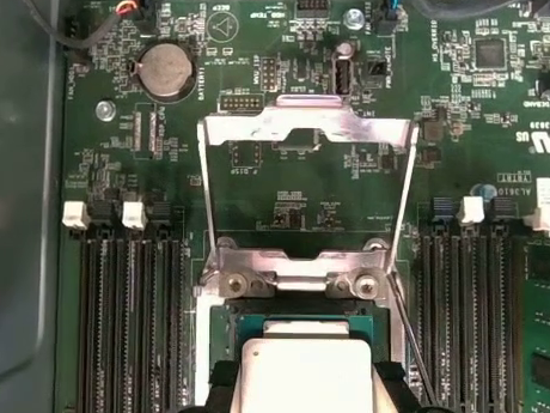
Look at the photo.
I'd like the distance from the camera to the cpu cover @ (305, 125). Answer: 130 millimeters.
I'd like the distance from the camera to the pale silvery square cpu @ (303, 401). Answer: 155 millimeters.
I'd like the distance from the camera to the spot at (521, 389). Answer: 164 millimeters.
I'd like the distance from the camera to the spot at (172, 410). Answer: 172 millimeters.
I'd like the distance from the camera to the spot at (166, 214). Answer: 169 millimeters.
